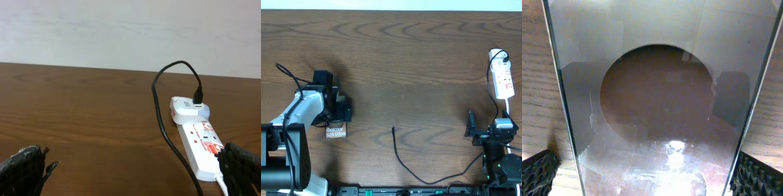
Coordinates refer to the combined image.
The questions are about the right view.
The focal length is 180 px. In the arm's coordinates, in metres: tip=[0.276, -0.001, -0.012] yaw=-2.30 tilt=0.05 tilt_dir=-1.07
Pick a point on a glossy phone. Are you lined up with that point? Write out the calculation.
Glossy phone: at (657, 109)
Where the gripper would land: (641, 160)
Gap right in the image ~ 0.007 m
Gap up in the image ~ 0.036 m
Image right, in the arm's axes = (cos(yaw), sin(yaw)) = (cos(-2.30), sin(-2.30)) = (-0.666, -0.746)
Image up, in the arm's axes = (-sin(yaw), cos(yaw)) = (0.746, -0.666)
Move = gap right * image right + gap up * image up = 0.007 * (-0.666, -0.746) + 0.036 * (0.746, -0.666) = (0.022, -0.029) m
New position = tip + move = (0.276, -0.001) + (0.022, -0.029) = (0.298, -0.030) m
Length of the move = sqrt(0.022**2 + (-0.029)**2) = 0.036 m
Lined up (within 0.02 m)? 0.036 >= 0.02, so no
